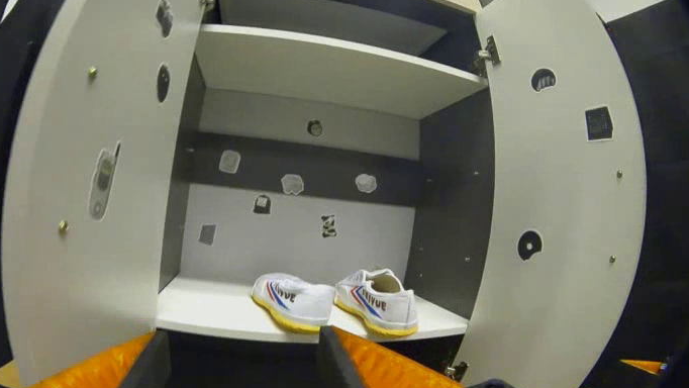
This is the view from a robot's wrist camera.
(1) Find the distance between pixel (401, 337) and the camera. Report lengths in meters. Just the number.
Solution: 0.42
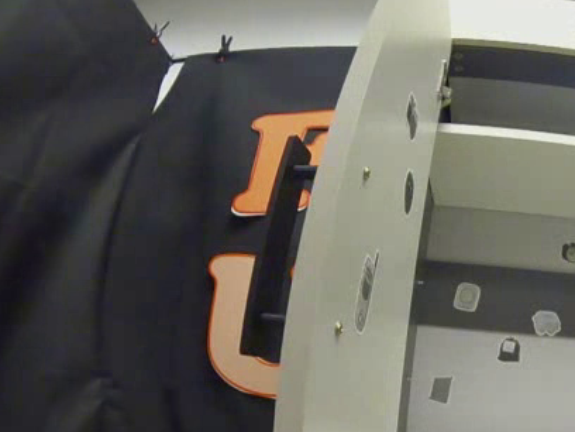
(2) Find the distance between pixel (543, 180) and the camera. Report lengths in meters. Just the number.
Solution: 0.48
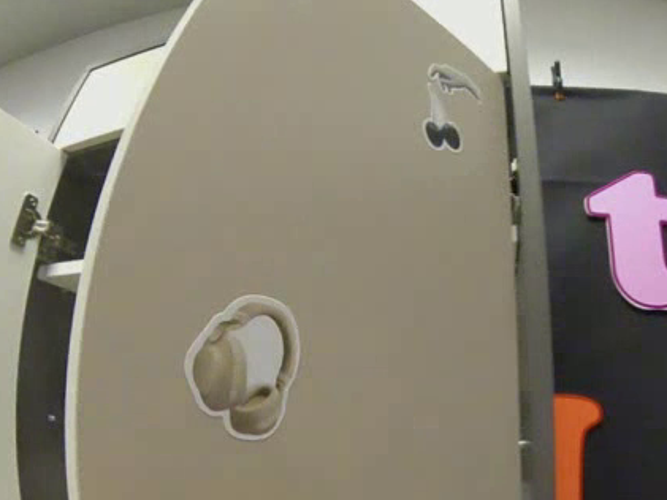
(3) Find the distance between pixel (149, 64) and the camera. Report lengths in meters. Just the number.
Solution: 0.59
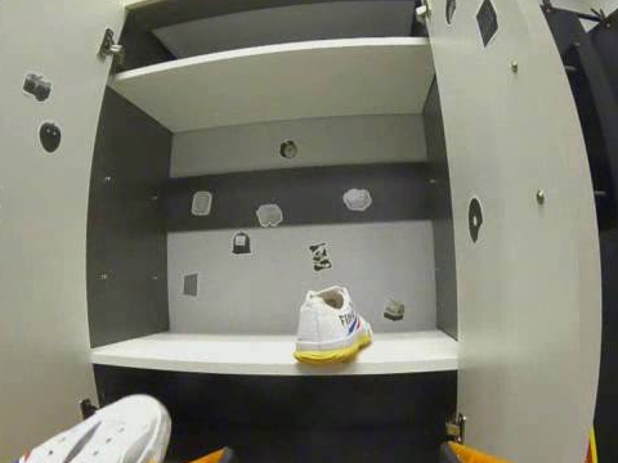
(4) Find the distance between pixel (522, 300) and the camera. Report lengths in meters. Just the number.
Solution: 0.24
